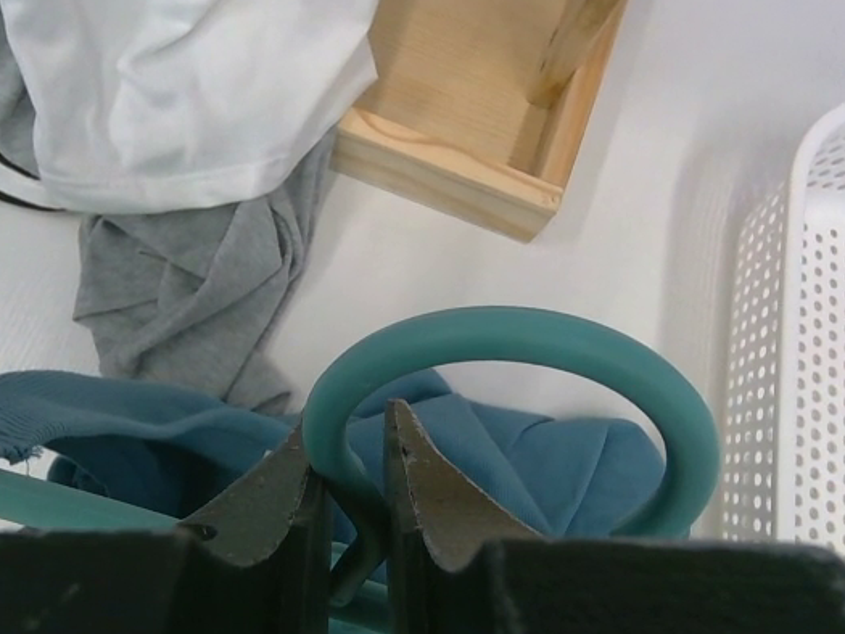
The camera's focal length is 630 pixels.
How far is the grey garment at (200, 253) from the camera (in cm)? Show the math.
True size ≈ 13.0 cm
Edges: (80, 232), (300, 272)
Size in pixels = √((300 − 80)² + (272 − 232)²) = 224 px
Depth = focal length × true size ÷ size in pixels = 630 × 13.0 ÷ 224 = 36.6 cm
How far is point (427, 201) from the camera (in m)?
0.395
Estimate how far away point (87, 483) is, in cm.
16.6
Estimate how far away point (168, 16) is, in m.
0.297
